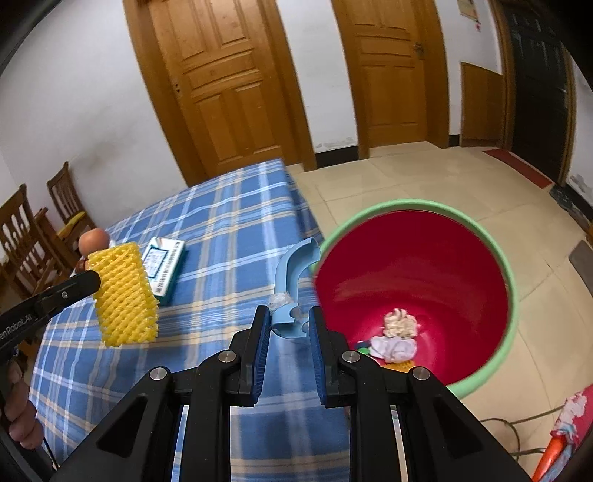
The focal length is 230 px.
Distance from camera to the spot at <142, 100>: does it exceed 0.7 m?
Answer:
Yes.
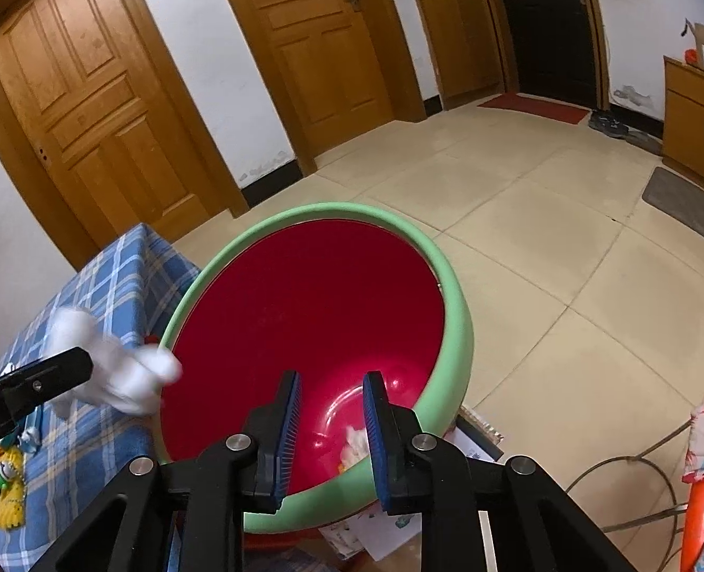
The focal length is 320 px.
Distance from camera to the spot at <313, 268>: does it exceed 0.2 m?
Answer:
Yes.
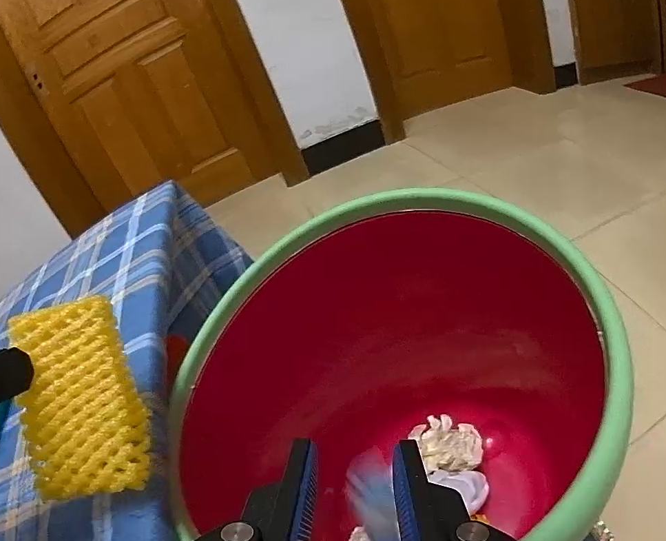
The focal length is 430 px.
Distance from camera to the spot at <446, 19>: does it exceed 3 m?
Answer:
No.
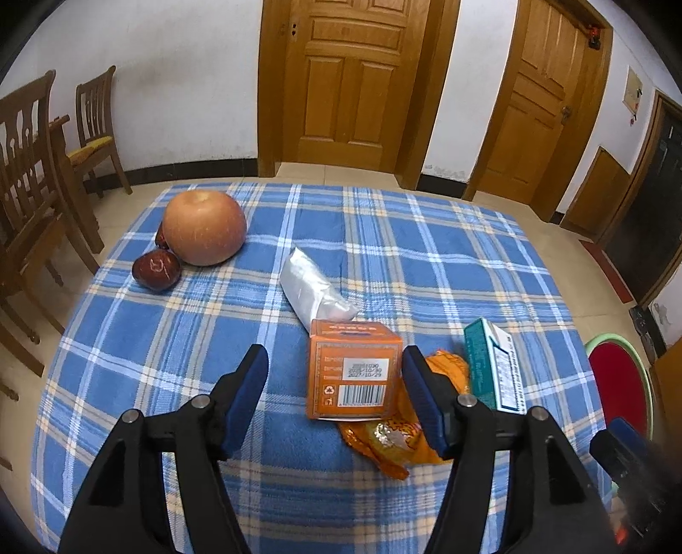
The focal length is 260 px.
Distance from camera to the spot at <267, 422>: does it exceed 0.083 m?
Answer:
Yes.
